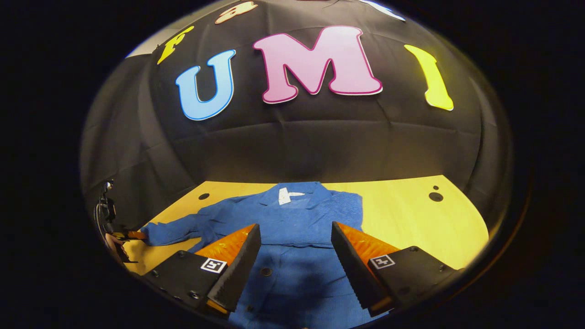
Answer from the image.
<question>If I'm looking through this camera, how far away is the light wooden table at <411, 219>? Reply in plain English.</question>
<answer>Depth: 23.7 cm.</answer>
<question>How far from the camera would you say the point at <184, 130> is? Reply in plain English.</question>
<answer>Approximately 53.2 cm.</answer>
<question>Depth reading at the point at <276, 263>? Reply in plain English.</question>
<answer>Around 20.8 cm.</answer>
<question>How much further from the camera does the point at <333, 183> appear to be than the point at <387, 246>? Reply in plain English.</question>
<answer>It's 41.4 cm farther away.</answer>
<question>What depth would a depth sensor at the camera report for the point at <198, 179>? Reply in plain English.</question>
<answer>Roughly 68.9 cm.</answer>
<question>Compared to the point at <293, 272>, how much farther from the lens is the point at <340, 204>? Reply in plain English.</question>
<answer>16.1 cm.</answer>
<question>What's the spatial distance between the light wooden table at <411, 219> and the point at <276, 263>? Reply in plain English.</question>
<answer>The distance is about 31.2 cm.</answer>
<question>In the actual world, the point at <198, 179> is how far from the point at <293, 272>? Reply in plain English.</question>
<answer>Just about 73.8 cm.</answer>
